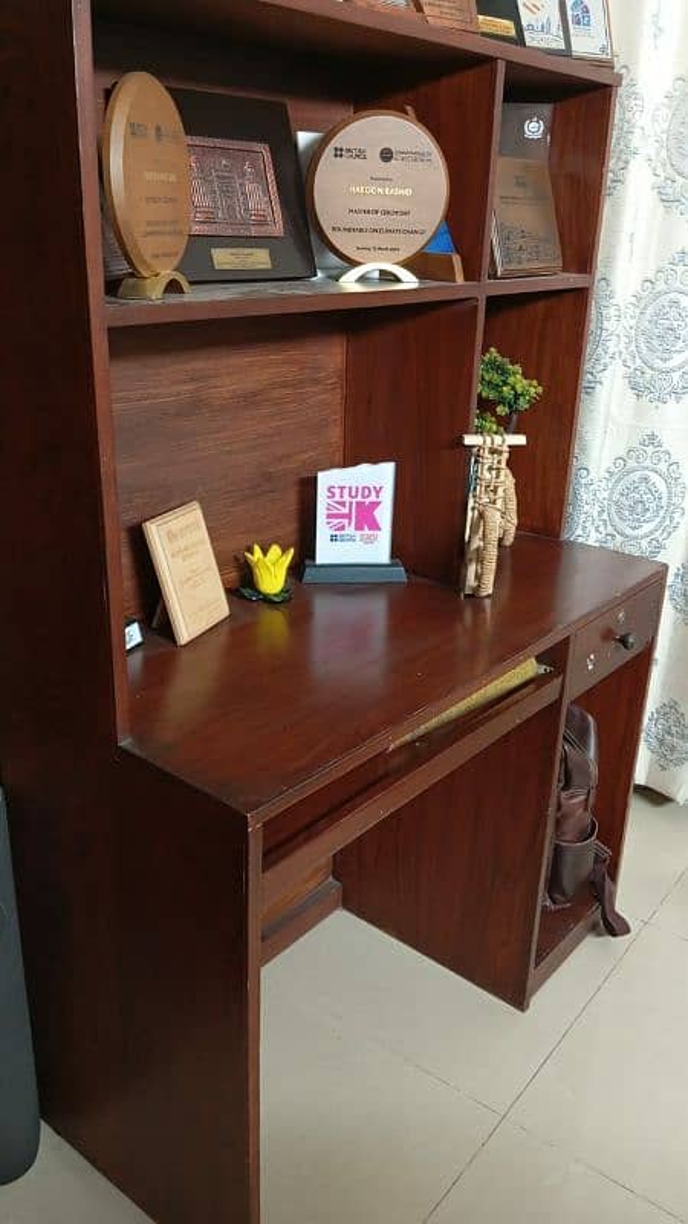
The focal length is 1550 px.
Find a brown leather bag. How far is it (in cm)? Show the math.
Position in the image: (580, 825)
Edges: (571, 706), (607, 932)
Apparent size = √((607 − 571)² + (932 − 706)²) = 229 px
Real size ≈ 40.0 cm
Depth = focal length × real size / apparent size = 1550 × 40.0 / 229 = 270.7 cm
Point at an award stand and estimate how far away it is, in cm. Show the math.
Position in the image: (135, 185)
Edges: (138, 72), (156, 299)
Apparent size = √((156 − 138)² + (299 − 72)²) = 228 px
Real size ≈ 28.3 cm
Depth = focal length × real size / apparent size = 1550 × 28.3 / 228 = 192.4 cm
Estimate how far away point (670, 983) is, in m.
2.711
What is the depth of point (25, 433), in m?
1.916
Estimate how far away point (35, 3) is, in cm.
174.5
